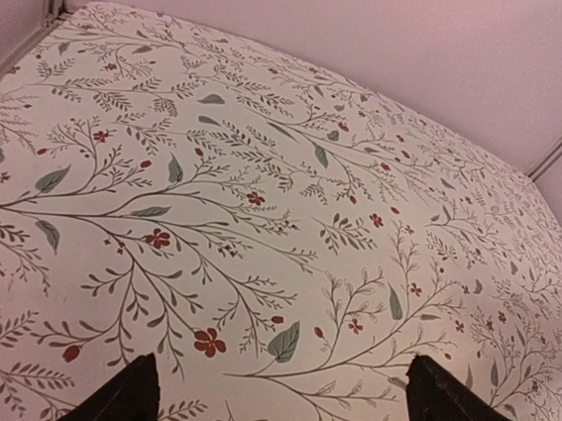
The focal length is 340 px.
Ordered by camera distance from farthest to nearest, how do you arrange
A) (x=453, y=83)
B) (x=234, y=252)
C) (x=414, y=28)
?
(x=453, y=83) → (x=414, y=28) → (x=234, y=252)

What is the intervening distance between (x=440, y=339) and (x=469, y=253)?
0.15 meters

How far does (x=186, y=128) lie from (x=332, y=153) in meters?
0.16

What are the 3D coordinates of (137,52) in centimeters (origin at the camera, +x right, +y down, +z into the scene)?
(-16.6, -18.1, 33.7)

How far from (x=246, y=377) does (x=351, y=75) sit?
1.714 ft

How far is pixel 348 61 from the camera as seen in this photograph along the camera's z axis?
0.54 metres

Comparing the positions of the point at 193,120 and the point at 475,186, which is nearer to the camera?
the point at 193,120

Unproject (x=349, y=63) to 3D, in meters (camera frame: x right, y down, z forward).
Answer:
(0.118, -0.253, 0.538)

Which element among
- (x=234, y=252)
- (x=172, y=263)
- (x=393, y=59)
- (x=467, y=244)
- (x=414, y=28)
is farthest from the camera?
(x=393, y=59)

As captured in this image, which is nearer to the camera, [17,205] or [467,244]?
[17,205]

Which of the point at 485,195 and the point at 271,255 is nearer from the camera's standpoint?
the point at 271,255

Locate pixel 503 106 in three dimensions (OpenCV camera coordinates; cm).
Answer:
(49.9, -23.2, 62.4)

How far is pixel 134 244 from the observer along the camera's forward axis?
20.3 cm

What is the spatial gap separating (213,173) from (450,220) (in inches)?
11.90

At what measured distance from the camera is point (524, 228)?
0.52 meters

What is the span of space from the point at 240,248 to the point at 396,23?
47.0 centimetres

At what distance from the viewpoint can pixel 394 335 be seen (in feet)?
0.81

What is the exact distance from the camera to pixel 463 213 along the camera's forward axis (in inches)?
16.74

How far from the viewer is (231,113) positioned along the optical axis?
335 mm

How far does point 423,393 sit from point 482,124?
0.76 metres

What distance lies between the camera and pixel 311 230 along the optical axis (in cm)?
27.9

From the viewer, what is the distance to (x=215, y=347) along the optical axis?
18.5 centimetres

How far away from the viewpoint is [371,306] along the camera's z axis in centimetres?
25.4
